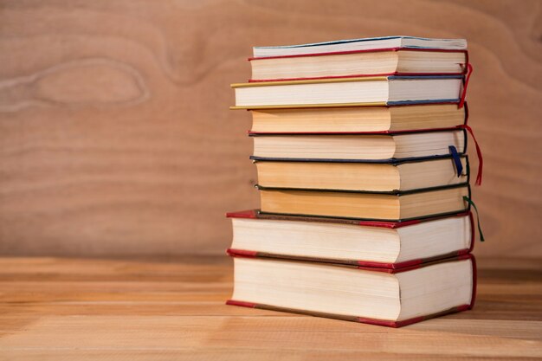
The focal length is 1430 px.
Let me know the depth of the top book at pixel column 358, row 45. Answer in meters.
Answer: 1.49 meters
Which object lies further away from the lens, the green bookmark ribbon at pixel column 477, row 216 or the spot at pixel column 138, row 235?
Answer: The spot at pixel column 138, row 235
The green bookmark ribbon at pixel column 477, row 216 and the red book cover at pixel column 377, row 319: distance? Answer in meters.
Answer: 0.17 meters
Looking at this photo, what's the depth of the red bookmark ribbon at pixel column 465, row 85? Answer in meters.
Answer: 1.56 meters
